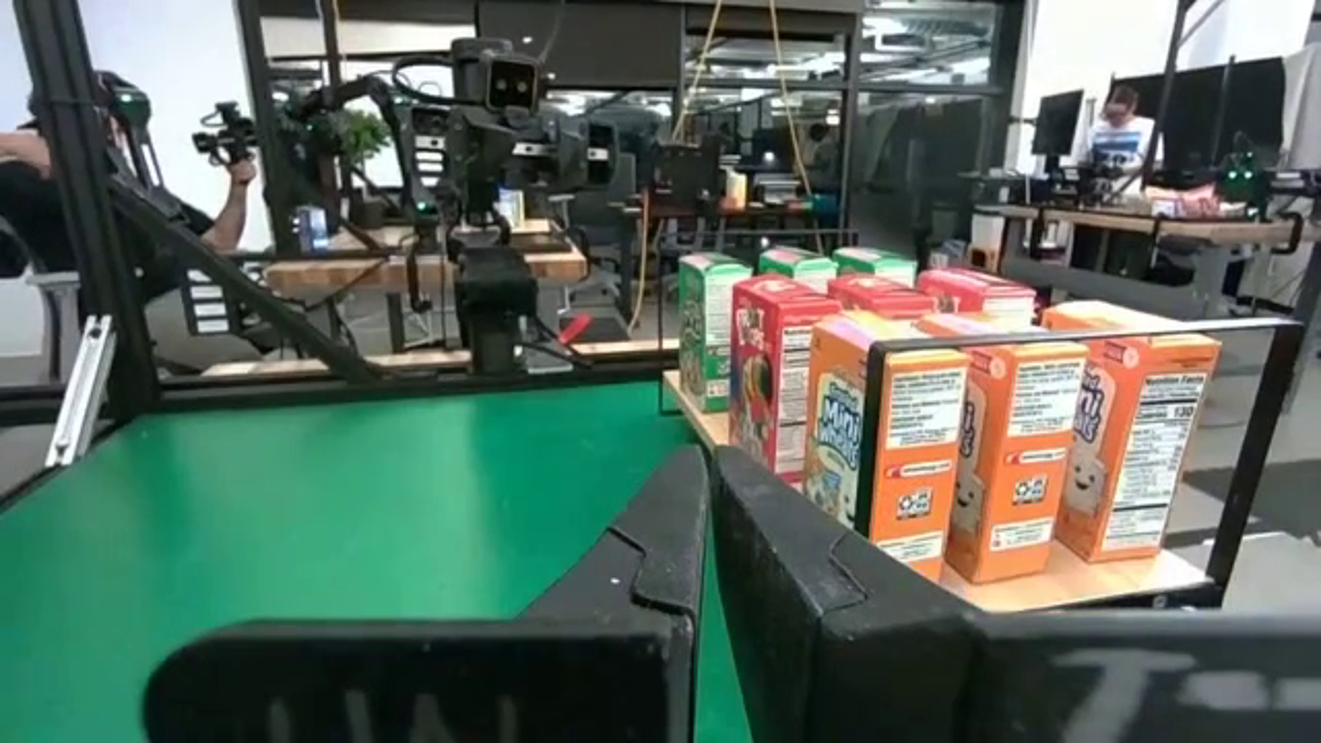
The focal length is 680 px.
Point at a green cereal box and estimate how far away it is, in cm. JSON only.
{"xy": [713, 271], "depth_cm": 53.3}
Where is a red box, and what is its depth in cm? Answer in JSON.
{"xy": [781, 308], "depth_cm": 40.5}
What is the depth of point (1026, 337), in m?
0.297
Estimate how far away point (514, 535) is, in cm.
44.9
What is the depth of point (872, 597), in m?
0.062
